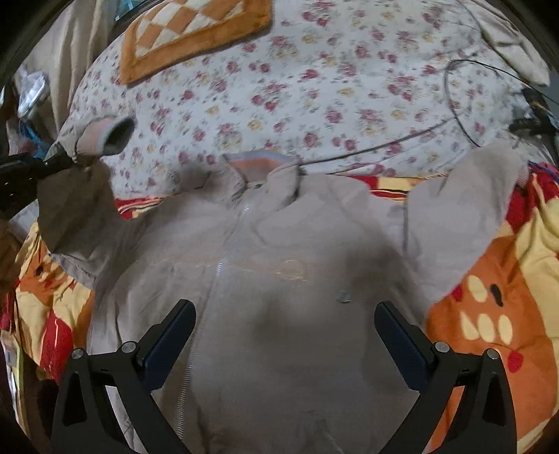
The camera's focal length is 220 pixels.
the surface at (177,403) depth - 5.2 inches
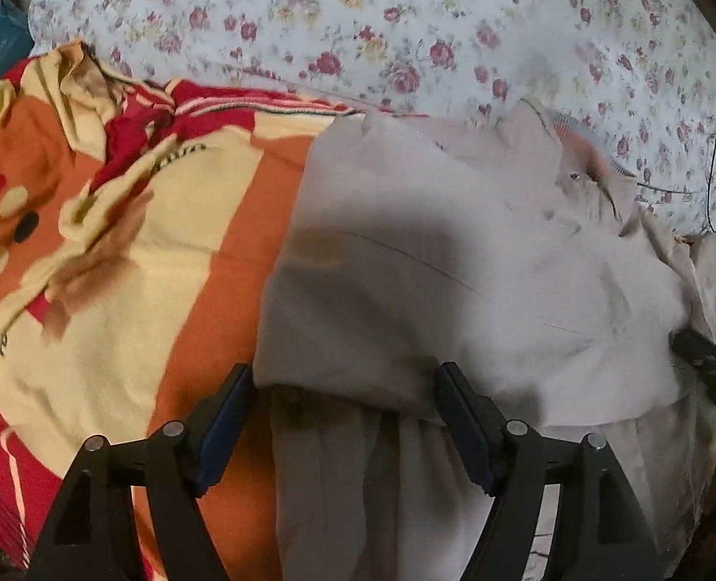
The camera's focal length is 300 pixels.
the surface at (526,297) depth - 4.9 inches
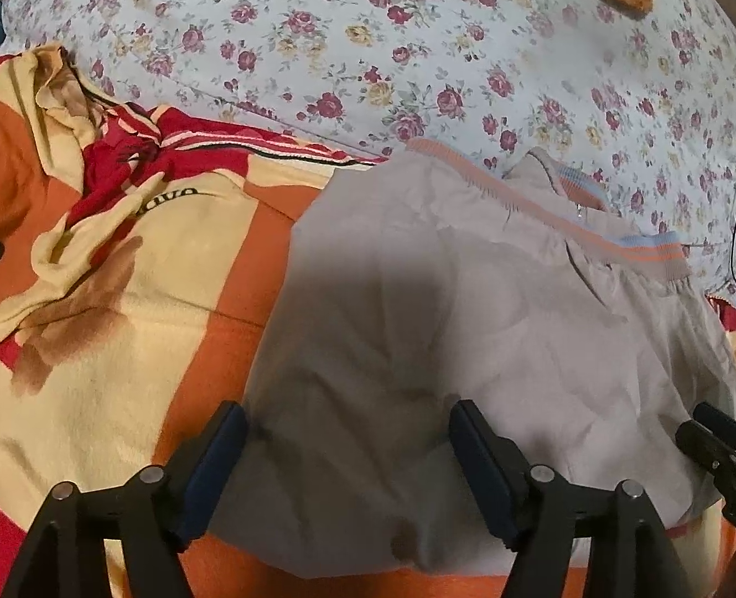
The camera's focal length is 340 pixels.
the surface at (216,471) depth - 3.1 inches
